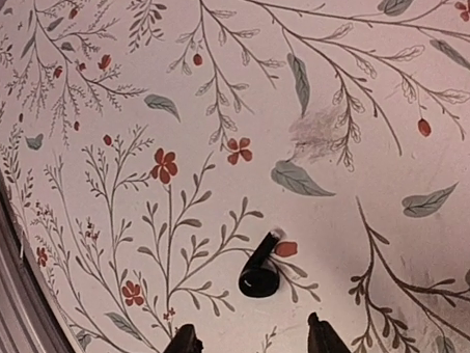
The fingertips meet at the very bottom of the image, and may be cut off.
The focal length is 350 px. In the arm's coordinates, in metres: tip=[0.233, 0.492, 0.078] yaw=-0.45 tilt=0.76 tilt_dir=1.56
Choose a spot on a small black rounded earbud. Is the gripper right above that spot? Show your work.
Small black rounded earbud: pixel (258, 280)
Spot straight below the gripper: (307, 301)
Gap right in the picture ≈ -0.020 m
Gap up in the picture ≈ 0.010 m
Picture right, in the arm's axes = (cos(yaw), sin(yaw)) = (cos(-0.45), sin(-0.45)) = (0.900, -0.435)
Picture up, in the arm's axes = (-sin(yaw), cos(yaw)) = (0.435, 0.900)
Move = gap right * picture right + gap up * picture up = -0.020 * (0.900, -0.435) + 0.010 * (0.435, 0.900) = (-0.014, 0.018) m
Target = tip + move = (0.233, 0.492) + (-0.014, 0.018) = (0.219, 0.510) m
Length of the move = sqrt((-0.014)^2 + 0.018^2) = 0.023 m
Lined up (within 0.02 m)? 0.023 >= 0.02, so no
